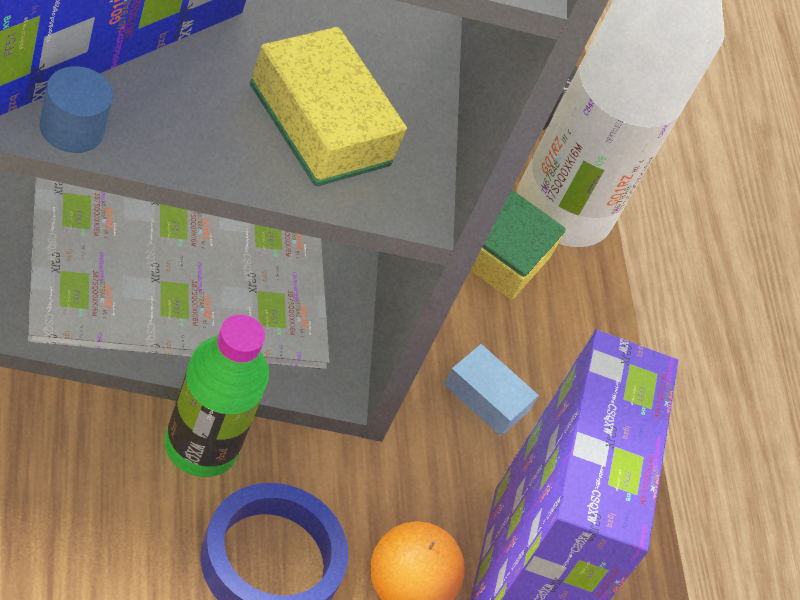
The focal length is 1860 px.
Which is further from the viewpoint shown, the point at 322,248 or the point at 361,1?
the point at 322,248

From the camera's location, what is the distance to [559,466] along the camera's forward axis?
1.18 meters

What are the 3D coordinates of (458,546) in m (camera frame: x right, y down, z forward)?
(0.041, 0.172, 1.291)

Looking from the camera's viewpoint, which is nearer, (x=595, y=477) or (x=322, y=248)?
(x=595, y=477)

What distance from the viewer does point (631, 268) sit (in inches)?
111.84

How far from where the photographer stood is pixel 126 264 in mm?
1383

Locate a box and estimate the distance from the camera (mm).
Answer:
(582, 481), 1150 mm

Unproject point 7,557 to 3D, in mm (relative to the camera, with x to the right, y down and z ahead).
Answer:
(-264, 173, 1246)

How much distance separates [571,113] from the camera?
146.5cm

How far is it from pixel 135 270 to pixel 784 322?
168.0 cm

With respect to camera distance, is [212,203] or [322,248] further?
[322,248]

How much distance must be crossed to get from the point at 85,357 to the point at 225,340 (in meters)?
0.16

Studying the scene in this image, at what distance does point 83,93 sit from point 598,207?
51.5cm

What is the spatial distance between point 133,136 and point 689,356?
170.5 centimetres

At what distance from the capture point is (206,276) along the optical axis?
1397 millimetres

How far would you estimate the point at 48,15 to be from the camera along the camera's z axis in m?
1.12

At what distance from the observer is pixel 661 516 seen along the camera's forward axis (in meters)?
1.42

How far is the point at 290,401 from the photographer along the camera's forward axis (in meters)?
1.36
